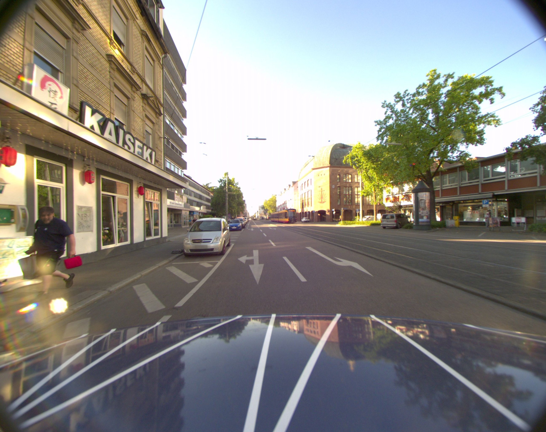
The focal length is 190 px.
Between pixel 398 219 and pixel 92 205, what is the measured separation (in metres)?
27.3

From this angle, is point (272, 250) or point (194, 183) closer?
point (272, 250)

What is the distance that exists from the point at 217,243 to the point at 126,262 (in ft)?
11.3

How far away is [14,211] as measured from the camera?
4598 mm

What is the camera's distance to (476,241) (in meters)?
12.0

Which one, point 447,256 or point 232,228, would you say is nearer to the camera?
point 447,256

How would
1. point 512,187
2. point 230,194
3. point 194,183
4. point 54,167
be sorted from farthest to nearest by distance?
point 194,183 → point 230,194 → point 512,187 → point 54,167

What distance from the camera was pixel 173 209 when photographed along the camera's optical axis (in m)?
27.4

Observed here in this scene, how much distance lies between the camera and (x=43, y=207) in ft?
18.7

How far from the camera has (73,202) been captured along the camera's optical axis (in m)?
6.16

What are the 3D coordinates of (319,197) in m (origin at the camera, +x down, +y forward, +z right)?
(-6.14, 56.99, 13.34)

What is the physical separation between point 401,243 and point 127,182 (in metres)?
14.4

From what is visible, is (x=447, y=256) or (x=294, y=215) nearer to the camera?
(x=447, y=256)

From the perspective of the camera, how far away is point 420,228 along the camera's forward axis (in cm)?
2013

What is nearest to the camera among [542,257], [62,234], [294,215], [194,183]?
[62,234]

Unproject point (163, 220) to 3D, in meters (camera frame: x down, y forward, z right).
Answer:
(0.16, 12.36, -7.15)

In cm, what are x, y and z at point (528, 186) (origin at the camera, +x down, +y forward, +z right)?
(-316, 1895, 2517)

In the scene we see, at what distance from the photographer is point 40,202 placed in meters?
5.28

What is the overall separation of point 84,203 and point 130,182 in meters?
2.74

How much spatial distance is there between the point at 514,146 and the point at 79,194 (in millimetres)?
29308

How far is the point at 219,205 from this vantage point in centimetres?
5708

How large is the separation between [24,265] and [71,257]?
782 millimetres

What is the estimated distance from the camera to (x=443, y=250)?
28.1 feet
